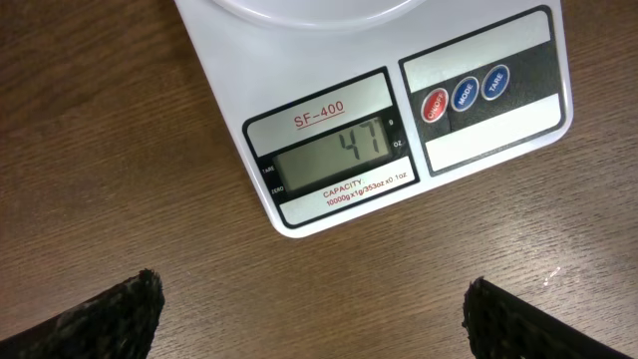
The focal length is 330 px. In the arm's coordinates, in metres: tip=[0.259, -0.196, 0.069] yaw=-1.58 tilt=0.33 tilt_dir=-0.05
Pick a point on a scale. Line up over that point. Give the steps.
Scale: pixel (384, 95)
Where the gripper would land: (315, 232)
Gap right in the image ≈ 0.029 m
Gap up in the image ≈ 0.066 m
Image right, in the arm's axes = (cos(yaw), sin(yaw)) = (cos(-1.58), sin(-1.58)) = (-0.009, -1.000)
Image up, in the arm's axes = (-sin(yaw), cos(yaw)) = (1.000, -0.009)
Move = gap right × image right + gap up × image up = 0.029 × (-0.009, -1.000) + 0.066 × (1.000, -0.009) = (0.066, -0.030) m
New position = tip + move = (0.259, -0.196) + (0.066, -0.030) = (0.325, -0.226) m
Distance to move = √(0.066² + (-0.030)²) = 0.072 m
Lined up already (within 0.02 m)? 0.072 ≥ 0.02, so no
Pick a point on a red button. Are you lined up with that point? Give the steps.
Red button: pixel (435, 103)
Where the gripper would land: (315, 232)
Gap right in the image ≈ 0.053 m
Gap up in the image ≈ 0.062 m
Image right, in the arm's axes = (cos(yaw), sin(yaw)) = (cos(-1.58), sin(-1.58)) = (-0.009, -1.000)
Image up, in the arm's axes = (-sin(yaw), cos(yaw)) = (1.000, -0.009)
Move = gap right × image right + gap up × image up = 0.053 × (-0.009, -1.000) + 0.062 × (1.000, -0.009) = (0.062, -0.054) m
New position = tip + move = (0.259, -0.196) + (0.062, -0.054) = (0.321, -0.250) m
Distance to move = √(0.062² + (-0.054)²) = 0.082 m
Lined up (within 0.02 m)? 0.082 ≥ 0.02, so no
